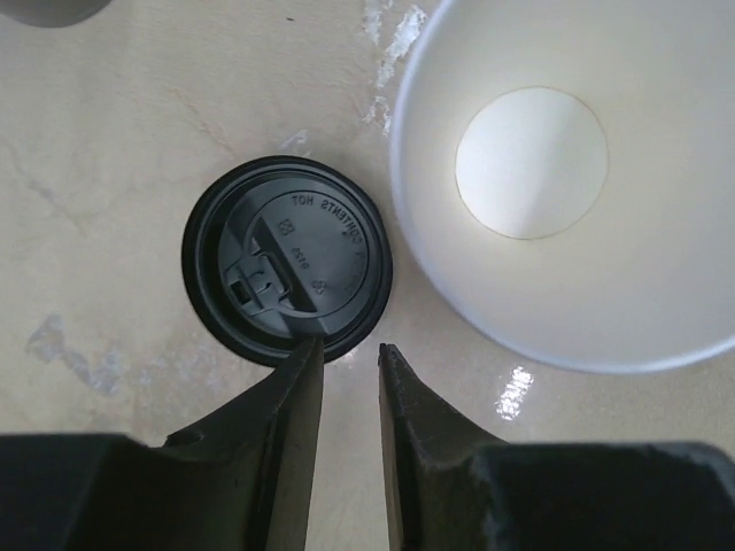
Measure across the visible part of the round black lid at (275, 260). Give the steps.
True span ≈ 9.5 cm
Endpoints: (182, 268), (390, 251)
Span in the image = sqrt((390 - 182)^2 + (268 - 251)^2) = 209 px
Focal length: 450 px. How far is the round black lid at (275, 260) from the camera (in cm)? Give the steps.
Distance = focal length * true span / span in the image = 450 * 9.5 / 209 = 20.5 cm
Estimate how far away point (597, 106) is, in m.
0.170
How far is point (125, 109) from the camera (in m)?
0.210
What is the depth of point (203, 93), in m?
0.202
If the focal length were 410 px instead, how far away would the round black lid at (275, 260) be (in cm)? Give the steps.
Distance = focal length * true span / span in the image = 410 * 9.5 / 209 = 18.6 cm
